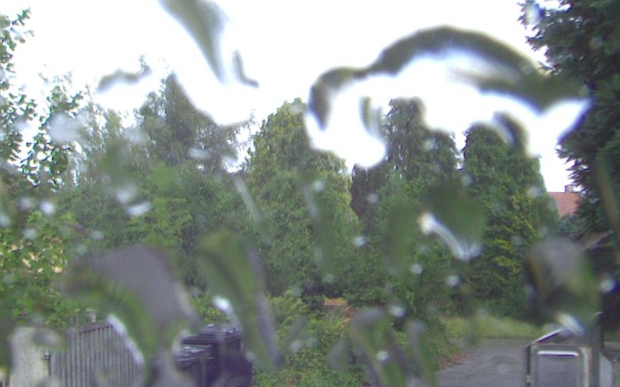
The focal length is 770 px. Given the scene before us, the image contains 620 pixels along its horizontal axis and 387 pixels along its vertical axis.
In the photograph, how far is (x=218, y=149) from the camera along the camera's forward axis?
42848mm

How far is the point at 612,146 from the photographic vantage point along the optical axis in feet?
15.8

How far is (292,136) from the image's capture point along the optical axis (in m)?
32.5

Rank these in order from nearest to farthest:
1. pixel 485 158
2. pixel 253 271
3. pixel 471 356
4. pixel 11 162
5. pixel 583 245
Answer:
1. pixel 11 162
2. pixel 253 271
3. pixel 471 356
4. pixel 583 245
5. pixel 485 158

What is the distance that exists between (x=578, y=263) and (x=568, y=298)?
3.02 metres

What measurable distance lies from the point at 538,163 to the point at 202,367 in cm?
3624

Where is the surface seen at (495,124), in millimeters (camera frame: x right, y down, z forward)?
(9366, -3248, 40667)

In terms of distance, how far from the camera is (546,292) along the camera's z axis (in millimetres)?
29150

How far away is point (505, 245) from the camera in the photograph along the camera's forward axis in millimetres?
38768

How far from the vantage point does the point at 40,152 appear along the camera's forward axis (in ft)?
23.6

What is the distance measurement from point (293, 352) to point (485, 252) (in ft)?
99.5

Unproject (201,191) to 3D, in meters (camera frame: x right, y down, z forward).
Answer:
(-1.97, -0.03, 13.75)

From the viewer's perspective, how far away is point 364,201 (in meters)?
35.4

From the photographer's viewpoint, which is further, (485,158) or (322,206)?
(485,158)

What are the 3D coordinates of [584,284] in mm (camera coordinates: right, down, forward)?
(9631, 3137, 27736)

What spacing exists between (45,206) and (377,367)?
5.22 metres

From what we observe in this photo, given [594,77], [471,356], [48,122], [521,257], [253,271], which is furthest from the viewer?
[521,257]

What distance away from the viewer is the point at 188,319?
9.63 meters

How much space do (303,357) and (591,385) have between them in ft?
20.7

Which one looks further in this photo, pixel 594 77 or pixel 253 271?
pixel 253 271

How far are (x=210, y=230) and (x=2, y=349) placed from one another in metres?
7.58

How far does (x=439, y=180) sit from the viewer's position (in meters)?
40.4

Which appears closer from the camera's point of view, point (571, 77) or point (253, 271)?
point (571, 77)
